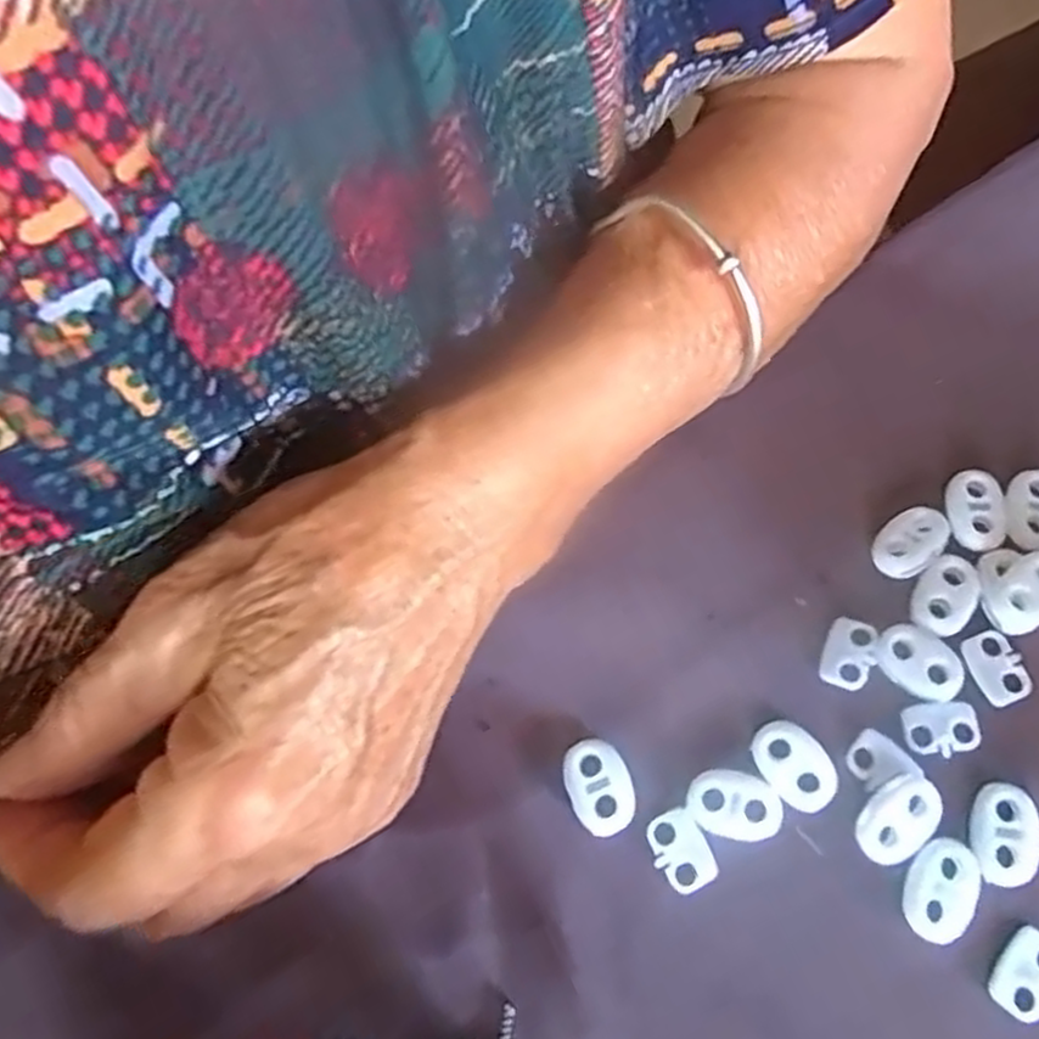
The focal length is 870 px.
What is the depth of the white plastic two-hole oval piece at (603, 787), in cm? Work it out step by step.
Endpoints: (580, 740), (615, 834)
Actual span ≈ 2.5 cm
Apparent span = √((615 − 580)² + (834 − 740)²) = 100 px
Distance from the camera = focal length × actual span ÷ apparent span = 870 × 2.5 ÷ 100 = 21.8 cm
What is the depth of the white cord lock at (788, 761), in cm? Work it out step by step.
Endpoints: (760, 728), (829, 802)
Actual span ≈ 2.5 cm
Apparent span = √((829 − 760)² + (802 − 728)²) = 101 px
Distance from the camera = focal length × actual span ÷ apparent span = 870 × 2.5 ÷ 101 = 21.5 cm
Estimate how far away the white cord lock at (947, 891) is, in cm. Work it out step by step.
Endpoints: (941, 837), (941, 945)
Actual span ≈ 2.5 cm
Apparent span = 945 − 837 = 108 px
Distance from the camera = focal length × actual span ÷ apparent span = 870 × 2.5 ÷ 108 = 20.1 cm
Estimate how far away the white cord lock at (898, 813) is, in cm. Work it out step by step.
Endpoints: (862, 851), (934, 785)
Actual span ≈ 2.3 cm
Apparent span = √((934 − 862)² + (851 − 785)²) = 98 px
Distance from the camera = focal length × actual span ÷ apparent span = 870 × 2.3 ÷ 98 = 20.4 cm
